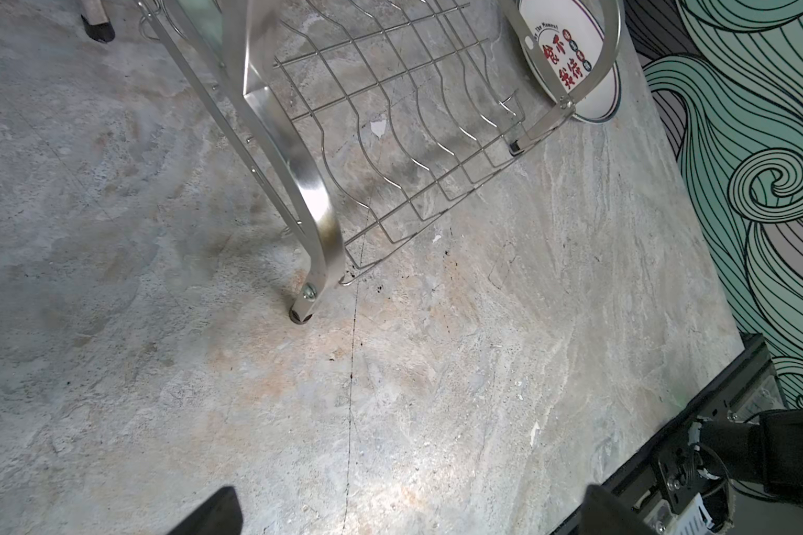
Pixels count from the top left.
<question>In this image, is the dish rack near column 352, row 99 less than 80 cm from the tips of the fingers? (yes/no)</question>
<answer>yes</answer>
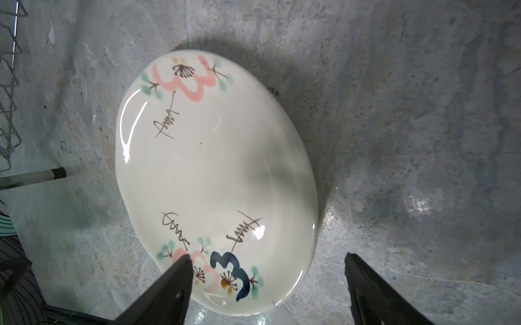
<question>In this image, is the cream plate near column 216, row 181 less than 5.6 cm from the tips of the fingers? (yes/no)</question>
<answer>no</answer>
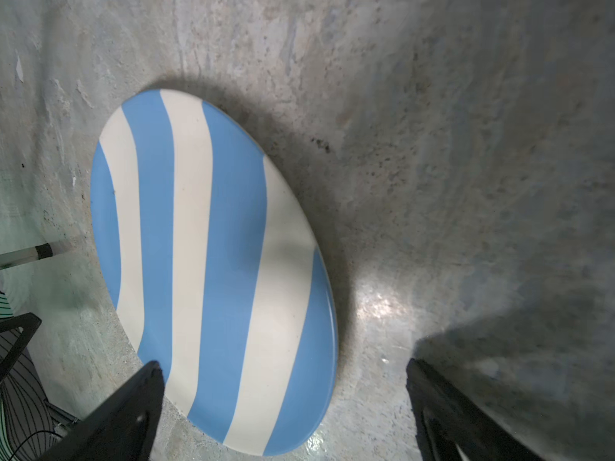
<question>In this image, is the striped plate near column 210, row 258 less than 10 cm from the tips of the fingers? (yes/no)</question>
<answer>yes</answer>
